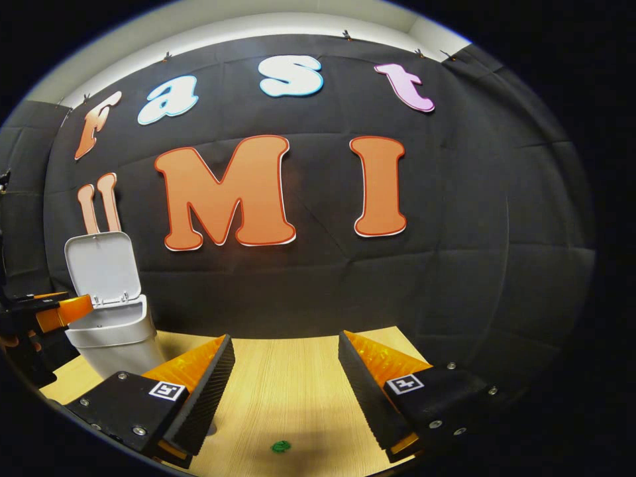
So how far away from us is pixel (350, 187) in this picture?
56.9 centimetres

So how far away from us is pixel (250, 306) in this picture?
59.2 centimetres

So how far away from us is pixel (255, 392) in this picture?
35.5 centimetres

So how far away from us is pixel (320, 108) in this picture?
50.8 centimetres

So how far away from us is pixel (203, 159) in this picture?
48.4 centimetres

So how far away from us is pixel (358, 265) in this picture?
61.6 centimetres

